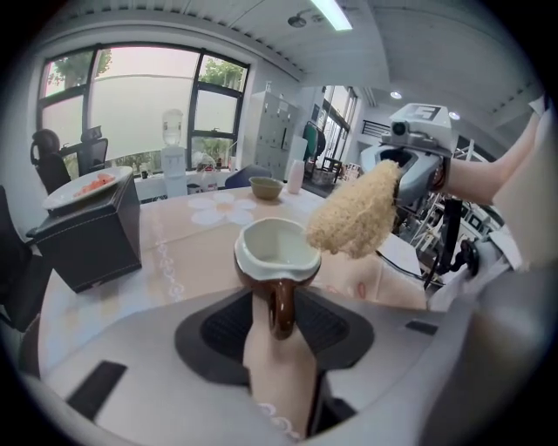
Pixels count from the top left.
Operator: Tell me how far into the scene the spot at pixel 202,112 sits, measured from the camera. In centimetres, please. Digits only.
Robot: 165.3
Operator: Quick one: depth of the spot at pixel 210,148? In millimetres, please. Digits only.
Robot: 2093
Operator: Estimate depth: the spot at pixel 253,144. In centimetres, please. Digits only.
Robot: 200.9
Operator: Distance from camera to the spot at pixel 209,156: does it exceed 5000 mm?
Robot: no
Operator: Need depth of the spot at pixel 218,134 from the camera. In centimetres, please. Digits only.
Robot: 204.8
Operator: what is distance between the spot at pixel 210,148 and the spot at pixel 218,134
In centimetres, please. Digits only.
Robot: 29.9
